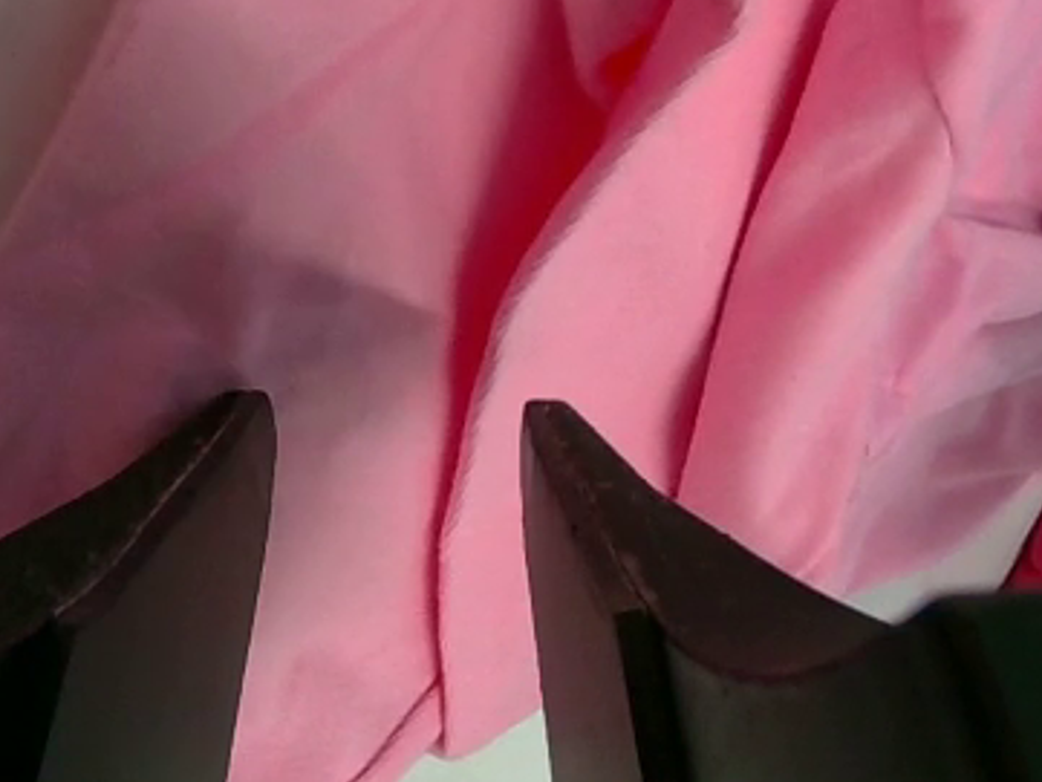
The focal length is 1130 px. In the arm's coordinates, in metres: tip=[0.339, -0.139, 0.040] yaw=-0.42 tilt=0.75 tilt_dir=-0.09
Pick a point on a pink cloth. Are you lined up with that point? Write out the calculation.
Pink cloth: pixel (619, 27)
Spot straight below the gripper: (331, 363)
Error right in the image ≈ 0.045 m
Error up in the image ≈ 0.040 m
Image right, in the arm's axes = (cos(yaw), sin(yaw)) = (cos(-0.42), sin(-0.42)) = (0.913, -0.408)
Image up, in the arm's axes = (-sin(yaw), cos(yaw)) = (0.408, 0.913)
Move = error right * image right + error up * image up = 0.045 * (0.913, -0.408) + 0.040 * (0.408, 0.913) = (0.057, 0.018) m
Target = tip + move = (0.339, -0.139) + (0.057, 0.018) = (0.396, -0.121) m
Length of the move = sqrt(0.057^2 + 0.018^2) = 0.060 m
Lined up (within 0.02 m)? 0.060 >= 0.02, so no
